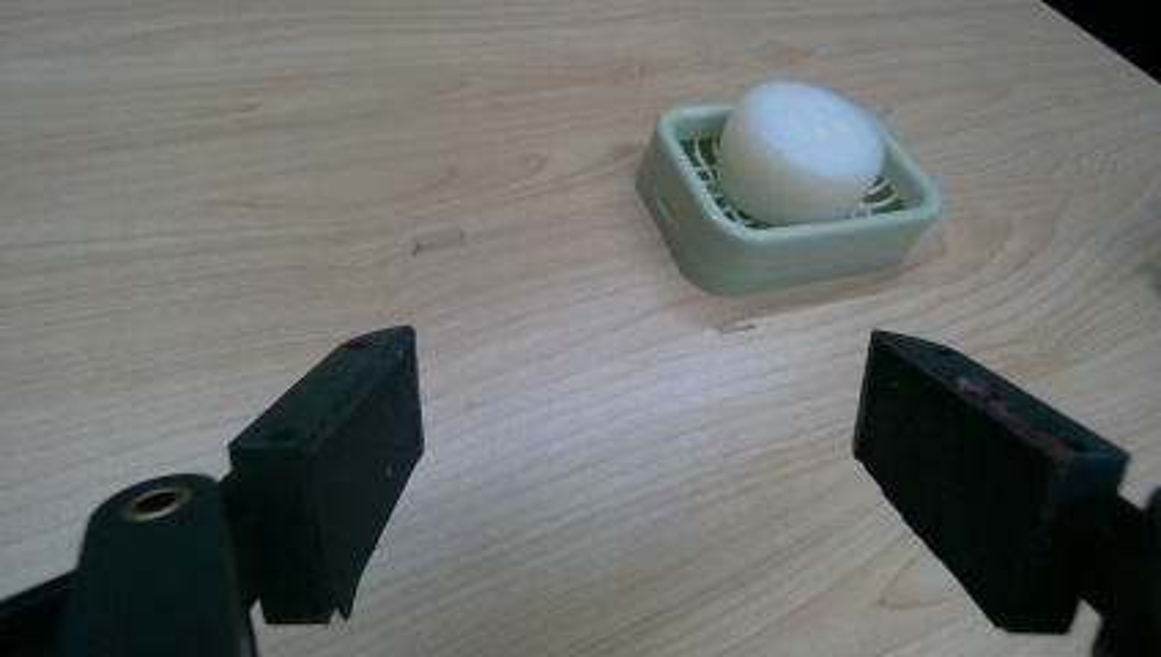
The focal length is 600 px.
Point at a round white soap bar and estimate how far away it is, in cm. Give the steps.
Pixel: (800, 157)
Opposite edges: (722, 147), (880, 162)
Span in pixels = sqrt((880 - 722)**2 + (162 - 147)**2) = 159 px
True span ~ 6.4 cm
Depth = focal length * true span / span in pixels = 600 * 6.4 / 159 = 24.2 cm
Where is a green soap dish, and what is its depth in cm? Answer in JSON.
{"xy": [740, 255], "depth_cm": 23.3}
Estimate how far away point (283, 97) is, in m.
0.274
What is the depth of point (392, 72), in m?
0.298
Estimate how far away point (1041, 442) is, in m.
0.065
